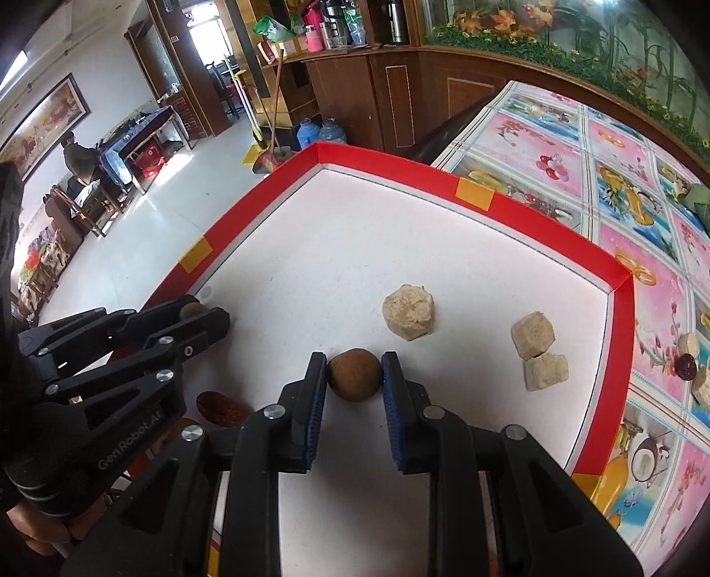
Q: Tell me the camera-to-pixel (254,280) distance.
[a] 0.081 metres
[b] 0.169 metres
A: b
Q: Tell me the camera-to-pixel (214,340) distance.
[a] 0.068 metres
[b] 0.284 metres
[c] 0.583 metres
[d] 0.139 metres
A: d
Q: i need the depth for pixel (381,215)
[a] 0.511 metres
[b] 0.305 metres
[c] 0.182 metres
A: c
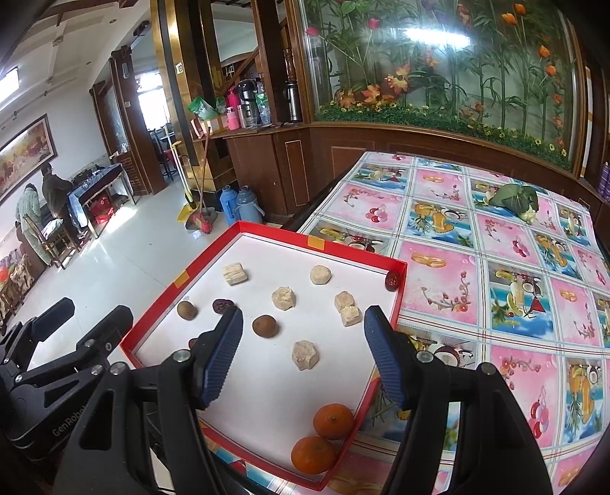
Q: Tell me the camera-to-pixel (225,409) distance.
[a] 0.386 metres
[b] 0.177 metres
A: b
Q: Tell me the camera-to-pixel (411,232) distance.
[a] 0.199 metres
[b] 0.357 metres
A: b
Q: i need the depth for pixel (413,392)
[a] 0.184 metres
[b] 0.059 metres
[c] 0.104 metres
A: b
